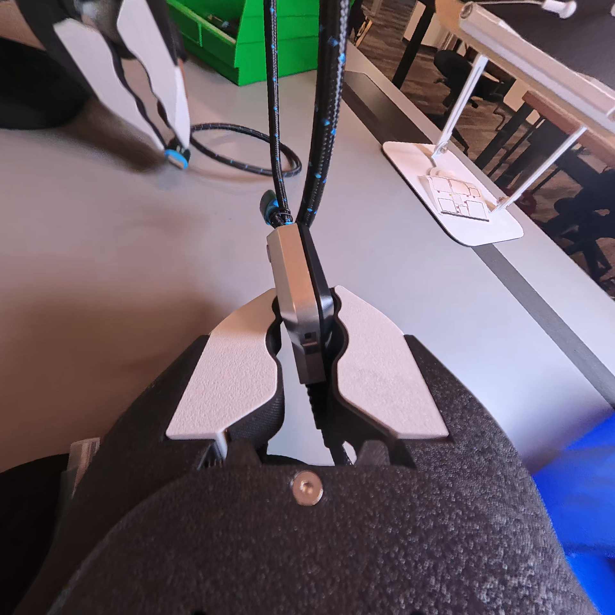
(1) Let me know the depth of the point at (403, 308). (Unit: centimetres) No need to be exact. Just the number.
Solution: 26
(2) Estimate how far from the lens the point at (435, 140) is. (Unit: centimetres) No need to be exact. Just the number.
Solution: 50
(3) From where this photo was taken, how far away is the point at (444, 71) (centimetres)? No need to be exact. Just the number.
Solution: 191
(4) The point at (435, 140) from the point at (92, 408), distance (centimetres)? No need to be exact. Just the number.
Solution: 63
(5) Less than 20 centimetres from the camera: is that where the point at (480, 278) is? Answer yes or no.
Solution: no
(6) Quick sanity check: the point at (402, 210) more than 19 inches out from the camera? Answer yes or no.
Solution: no
